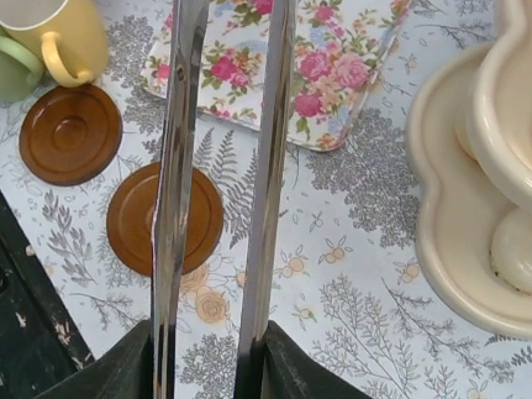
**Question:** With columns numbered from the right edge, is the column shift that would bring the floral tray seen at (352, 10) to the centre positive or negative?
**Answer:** Positive.

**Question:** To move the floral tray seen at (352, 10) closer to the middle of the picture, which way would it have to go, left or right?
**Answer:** Left.

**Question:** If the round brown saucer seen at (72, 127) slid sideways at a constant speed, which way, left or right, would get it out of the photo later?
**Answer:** Right.

